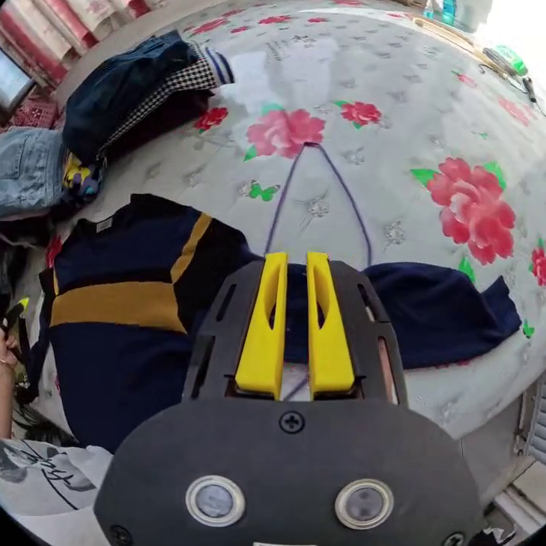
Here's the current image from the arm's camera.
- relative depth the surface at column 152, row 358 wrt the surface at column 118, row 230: -0.09 meters
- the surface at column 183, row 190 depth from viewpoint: 0.39 meters
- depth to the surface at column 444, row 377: 0.24 meters
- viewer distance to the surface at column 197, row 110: 0.40 meters
